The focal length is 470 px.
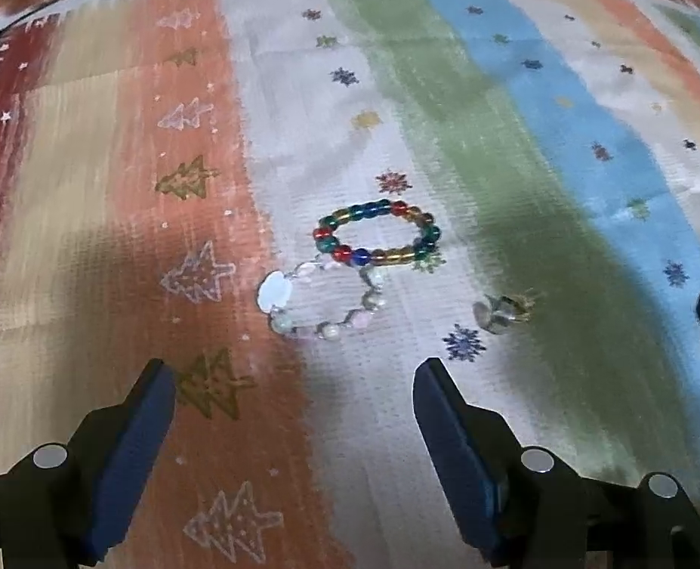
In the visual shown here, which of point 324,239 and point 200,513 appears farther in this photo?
point 324,239

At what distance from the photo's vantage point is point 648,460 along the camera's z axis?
215mm

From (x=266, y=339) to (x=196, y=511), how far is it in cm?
9.3

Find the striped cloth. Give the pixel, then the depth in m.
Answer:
[498, 110], 0.348 m

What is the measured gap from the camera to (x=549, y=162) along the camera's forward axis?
32.4 centimetres

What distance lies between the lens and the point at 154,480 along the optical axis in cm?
18.6

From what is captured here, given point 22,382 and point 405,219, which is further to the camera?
point 405,219

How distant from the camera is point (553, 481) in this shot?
2.90 inches

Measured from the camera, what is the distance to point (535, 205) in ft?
0.985

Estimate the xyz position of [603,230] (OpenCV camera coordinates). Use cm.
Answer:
(18.3, -3.5, 29.6)

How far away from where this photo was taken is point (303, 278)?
9.92 inches

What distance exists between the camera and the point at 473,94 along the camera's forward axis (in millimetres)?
355

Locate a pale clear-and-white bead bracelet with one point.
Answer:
(320,301)

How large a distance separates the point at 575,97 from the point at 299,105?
26.0cm

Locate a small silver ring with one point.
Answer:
(491, 316)

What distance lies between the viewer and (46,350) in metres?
0.211

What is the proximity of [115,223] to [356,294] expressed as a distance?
0.502 feet

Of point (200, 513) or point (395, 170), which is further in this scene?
point (395, 170)

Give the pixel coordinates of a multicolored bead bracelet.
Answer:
[378, 233]

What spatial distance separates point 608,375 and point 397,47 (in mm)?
319

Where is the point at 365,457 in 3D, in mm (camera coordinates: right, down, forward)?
(8, 80, 206)
